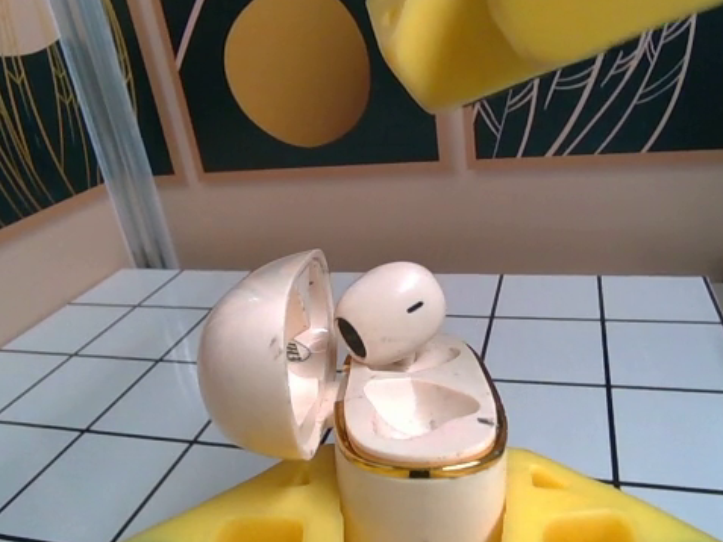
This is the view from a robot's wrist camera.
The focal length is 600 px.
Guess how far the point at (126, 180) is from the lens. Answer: ~79 centimetres
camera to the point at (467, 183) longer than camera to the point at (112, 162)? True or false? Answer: false
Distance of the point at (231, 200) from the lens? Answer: ~79 centimetres
